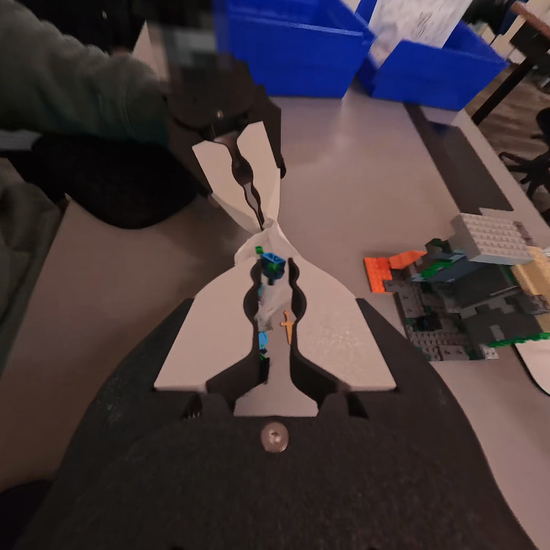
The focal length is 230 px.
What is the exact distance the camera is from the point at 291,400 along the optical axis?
210 mm

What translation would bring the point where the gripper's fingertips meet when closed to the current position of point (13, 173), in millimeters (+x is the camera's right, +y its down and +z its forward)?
(-375, -137, 187)

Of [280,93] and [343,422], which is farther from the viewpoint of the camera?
[280,93]

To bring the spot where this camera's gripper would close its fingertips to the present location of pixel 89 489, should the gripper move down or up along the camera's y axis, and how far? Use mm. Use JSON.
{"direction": "down", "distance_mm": 48}

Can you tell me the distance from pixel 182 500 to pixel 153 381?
31 mm

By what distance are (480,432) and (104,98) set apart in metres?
0.51

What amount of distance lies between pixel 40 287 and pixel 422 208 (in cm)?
49.7

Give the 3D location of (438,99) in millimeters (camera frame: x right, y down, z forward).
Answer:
(384, -413, 543)

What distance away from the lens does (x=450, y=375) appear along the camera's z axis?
0.26 meters

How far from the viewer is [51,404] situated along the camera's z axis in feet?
0.57

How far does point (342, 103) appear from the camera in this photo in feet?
1.56

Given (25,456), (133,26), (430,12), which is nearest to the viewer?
(25,456)

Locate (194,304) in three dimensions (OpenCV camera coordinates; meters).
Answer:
(-0.032, 0.012, 0.092)

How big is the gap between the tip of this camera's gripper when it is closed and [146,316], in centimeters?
14.8

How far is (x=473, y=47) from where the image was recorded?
0.55 meters

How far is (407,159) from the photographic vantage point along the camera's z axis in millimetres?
433

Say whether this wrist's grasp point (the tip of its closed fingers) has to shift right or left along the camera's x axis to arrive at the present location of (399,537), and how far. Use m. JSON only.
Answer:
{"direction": "right", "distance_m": 0.020}

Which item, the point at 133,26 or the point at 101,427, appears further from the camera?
the point at 133,26

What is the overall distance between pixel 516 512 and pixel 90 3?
156.0 cm

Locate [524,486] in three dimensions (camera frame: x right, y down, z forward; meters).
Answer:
(0.238, 0.201, 0.220)

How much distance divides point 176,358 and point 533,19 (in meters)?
2.43

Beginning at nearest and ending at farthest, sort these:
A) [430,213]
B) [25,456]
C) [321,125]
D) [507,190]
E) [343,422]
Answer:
[343,422] < [25,456] < [430,213] < [321,125] < [507,190]

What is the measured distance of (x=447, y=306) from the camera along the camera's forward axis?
288 mm

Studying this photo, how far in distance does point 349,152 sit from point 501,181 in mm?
339

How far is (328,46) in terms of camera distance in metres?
0.38

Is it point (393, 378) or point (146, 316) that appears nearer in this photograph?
point (393, 378)

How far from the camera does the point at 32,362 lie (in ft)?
0.60
